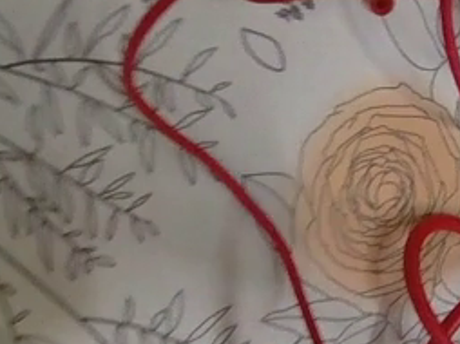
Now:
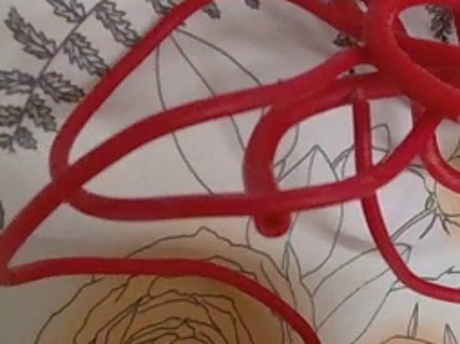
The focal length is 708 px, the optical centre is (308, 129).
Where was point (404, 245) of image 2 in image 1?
out of view
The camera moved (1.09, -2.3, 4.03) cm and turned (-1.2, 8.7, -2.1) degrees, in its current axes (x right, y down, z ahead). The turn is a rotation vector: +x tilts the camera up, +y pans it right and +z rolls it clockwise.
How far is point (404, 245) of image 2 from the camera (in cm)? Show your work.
In image 1: out of view, so can't triangulate
Depth by eye ≈ 10.9 cm
